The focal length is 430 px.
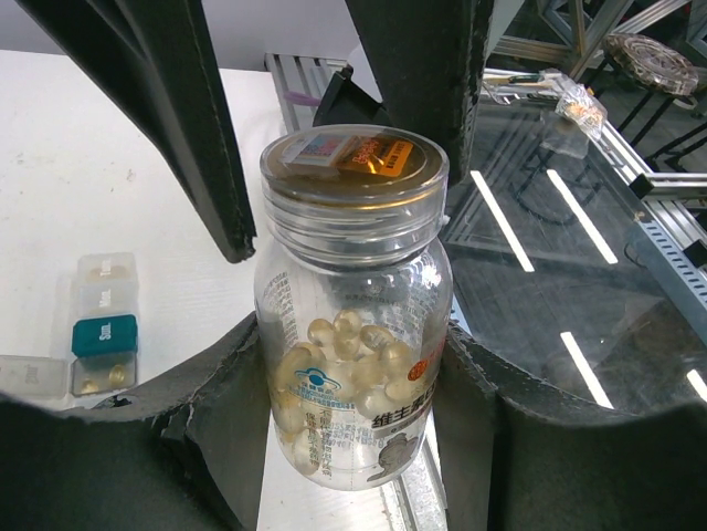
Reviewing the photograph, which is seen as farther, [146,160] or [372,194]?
[146,160]

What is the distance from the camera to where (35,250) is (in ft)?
1.146

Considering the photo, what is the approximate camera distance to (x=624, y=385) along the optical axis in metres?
0.417

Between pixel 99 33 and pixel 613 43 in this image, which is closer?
pixel 99 33

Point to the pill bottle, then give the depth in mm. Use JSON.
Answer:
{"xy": [354, 288], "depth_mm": 91}

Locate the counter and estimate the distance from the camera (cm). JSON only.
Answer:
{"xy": [65, 165], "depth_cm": 40.7}

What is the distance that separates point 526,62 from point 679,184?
201.5 cm

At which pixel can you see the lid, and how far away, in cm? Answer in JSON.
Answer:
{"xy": [354, 165], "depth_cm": 8.5}

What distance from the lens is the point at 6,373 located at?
257mm

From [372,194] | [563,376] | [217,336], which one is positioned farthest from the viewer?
[563,376]

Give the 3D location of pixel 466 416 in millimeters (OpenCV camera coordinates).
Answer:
(25, 32, 94)

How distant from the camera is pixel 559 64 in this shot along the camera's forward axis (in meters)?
2.357

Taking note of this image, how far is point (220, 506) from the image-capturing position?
3.36 inches

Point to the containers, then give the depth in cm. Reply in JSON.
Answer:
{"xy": [103, 335], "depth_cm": 29.9}

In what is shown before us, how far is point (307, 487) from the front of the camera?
0.296 meters

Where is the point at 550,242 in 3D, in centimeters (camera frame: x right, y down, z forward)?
(23.6, -3.2, 51.9)

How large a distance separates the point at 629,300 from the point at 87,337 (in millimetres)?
535

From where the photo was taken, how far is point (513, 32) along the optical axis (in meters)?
2.360

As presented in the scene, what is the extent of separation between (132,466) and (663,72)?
180.6cm

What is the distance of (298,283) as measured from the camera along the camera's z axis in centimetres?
9.3

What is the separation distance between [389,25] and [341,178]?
0.142 ft
